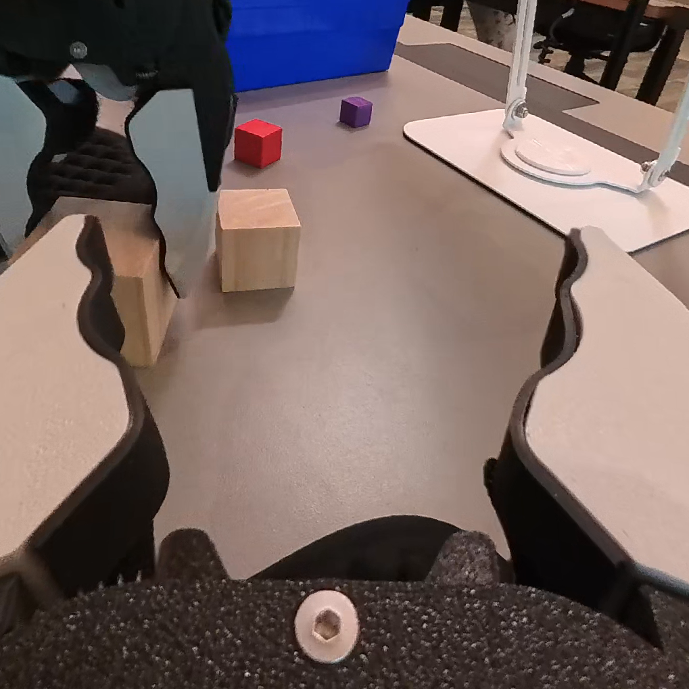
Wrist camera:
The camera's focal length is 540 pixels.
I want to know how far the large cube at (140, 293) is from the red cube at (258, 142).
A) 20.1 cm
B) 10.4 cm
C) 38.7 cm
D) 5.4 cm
A
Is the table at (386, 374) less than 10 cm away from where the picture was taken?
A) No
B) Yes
A
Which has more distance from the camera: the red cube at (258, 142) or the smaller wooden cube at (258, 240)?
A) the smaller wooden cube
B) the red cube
B
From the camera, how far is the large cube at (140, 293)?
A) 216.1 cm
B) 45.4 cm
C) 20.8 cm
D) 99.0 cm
C
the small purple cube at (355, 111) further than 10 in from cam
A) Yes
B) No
A
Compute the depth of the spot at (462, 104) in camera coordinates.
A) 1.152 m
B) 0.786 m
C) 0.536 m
C
